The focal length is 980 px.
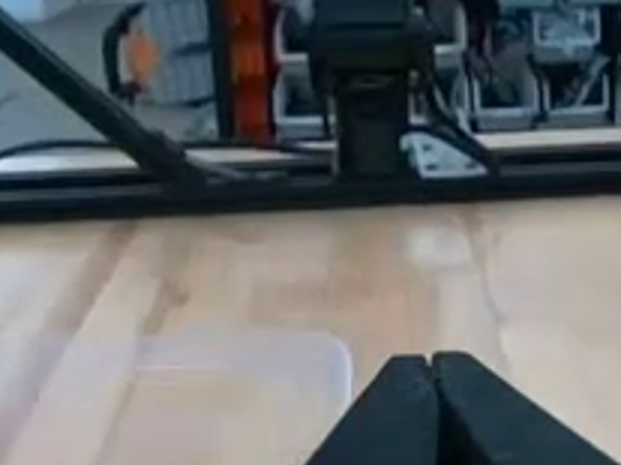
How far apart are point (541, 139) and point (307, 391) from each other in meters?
0.411

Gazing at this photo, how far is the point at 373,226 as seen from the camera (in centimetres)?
67.9

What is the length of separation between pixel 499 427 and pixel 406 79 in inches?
24.78

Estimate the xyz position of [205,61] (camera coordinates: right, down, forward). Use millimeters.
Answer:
(-282, -462, 2623)

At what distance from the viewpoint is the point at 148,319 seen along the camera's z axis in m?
0.560

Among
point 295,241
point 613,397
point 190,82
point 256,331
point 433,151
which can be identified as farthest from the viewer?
point 190,82

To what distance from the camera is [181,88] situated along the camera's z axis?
2.758 meters

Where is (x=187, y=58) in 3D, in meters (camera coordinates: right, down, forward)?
(-0.339, -0.481, 2.688)

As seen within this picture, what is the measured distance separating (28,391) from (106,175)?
0.963ft

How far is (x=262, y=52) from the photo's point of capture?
8.053ft

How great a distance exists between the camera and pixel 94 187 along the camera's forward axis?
2.423 feet

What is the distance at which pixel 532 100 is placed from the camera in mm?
2214

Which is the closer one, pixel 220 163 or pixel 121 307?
pixel 121 307

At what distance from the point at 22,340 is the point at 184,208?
20.5 cm

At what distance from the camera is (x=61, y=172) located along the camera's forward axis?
769mm

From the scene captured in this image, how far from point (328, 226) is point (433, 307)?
5.95 inches

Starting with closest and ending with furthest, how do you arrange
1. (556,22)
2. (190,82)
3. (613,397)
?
(613,397) < (556,22) < (190,82)

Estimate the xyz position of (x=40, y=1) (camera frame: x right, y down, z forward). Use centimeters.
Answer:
(-131.0, -112.3, 472.6)

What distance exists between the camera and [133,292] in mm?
599

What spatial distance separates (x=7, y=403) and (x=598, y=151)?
47.3 centimetres

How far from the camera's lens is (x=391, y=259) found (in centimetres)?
62.4

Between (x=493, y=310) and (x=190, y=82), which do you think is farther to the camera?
(x=190, y=82)

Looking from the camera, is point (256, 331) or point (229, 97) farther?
point (229, 97)
